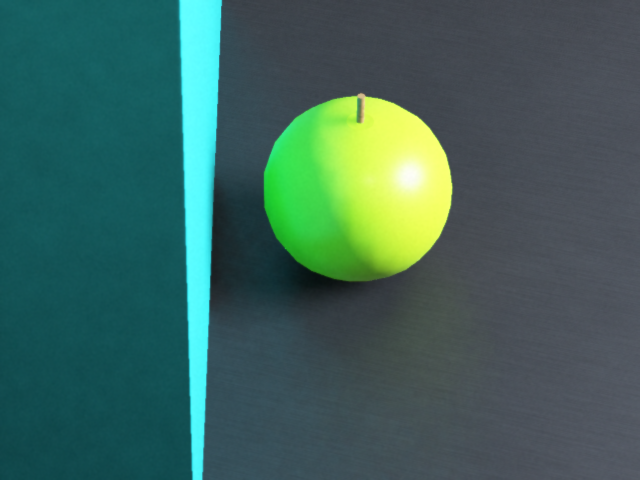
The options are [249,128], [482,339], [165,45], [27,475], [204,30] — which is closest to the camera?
[165,45]

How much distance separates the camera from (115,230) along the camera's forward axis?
0.51 m

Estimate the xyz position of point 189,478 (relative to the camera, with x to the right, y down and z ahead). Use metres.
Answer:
(-0.035, 0.063, 0.571)

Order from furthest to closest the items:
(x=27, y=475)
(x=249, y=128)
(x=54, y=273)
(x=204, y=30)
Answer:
(x=249, y=128), (x=204, y=30), (x=27, y=475), (x=54, y=273)

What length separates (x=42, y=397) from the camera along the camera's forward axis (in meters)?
0.55

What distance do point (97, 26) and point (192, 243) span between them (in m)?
0.10

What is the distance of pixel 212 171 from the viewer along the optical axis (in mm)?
729

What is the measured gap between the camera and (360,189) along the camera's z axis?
674 millimetres

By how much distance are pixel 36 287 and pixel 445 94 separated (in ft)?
0.97

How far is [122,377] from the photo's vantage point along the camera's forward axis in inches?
21.49

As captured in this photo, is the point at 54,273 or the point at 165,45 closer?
the point at 165,45

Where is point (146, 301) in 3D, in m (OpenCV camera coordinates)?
(-0.043, 0.015, 0.528)

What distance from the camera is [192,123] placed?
1.791 ft

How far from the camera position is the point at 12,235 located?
51.4cm

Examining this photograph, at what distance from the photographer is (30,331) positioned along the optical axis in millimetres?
535

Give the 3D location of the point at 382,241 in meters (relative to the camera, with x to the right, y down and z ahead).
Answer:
(0.020, 0.000, 0.680)

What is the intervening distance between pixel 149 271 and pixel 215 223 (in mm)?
212

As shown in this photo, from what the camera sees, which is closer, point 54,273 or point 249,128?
point 54,273

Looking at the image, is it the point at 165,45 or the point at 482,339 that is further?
the point at 482,339

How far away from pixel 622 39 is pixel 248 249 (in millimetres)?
185

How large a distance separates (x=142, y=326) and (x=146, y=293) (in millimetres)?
11

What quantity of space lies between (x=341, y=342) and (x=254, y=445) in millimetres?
53

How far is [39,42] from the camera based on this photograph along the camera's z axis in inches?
18.73
